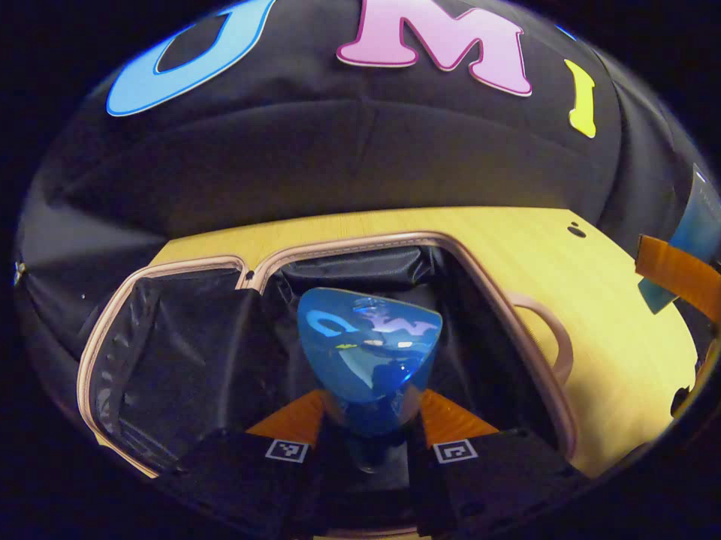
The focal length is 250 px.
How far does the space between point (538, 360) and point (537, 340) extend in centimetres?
13.5

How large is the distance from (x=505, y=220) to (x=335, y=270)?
426mm

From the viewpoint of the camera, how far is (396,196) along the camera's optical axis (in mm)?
457

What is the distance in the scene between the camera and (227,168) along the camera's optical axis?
1.093 feet

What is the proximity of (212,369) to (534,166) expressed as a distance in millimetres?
661

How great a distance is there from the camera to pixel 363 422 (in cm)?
8.2

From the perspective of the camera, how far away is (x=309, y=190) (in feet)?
1.374

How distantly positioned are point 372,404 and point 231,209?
47.9cm

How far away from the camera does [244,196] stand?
15.83 inches

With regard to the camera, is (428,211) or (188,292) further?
(428,211)

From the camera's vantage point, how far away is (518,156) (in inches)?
14.66

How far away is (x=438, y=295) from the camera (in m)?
0.282

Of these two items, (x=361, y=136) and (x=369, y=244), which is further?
(x=361, y=136)

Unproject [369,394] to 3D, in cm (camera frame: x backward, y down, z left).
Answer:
(-7.2, 4.7, -0.2)

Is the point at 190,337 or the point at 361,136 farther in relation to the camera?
the point at 361,136

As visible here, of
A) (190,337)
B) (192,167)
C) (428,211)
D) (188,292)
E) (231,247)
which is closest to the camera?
(190,337)

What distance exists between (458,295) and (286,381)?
202 mm

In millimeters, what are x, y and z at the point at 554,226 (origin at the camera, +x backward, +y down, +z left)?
(-460, -132, -486)

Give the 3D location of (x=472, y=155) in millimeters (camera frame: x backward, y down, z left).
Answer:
(-373, -247, -205)

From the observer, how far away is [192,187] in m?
0.347

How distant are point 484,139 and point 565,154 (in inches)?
10.81

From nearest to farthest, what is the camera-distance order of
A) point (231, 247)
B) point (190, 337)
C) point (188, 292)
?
point (190, 337), point (188, 292), point (231, 247)

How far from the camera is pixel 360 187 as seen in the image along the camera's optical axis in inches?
16.77
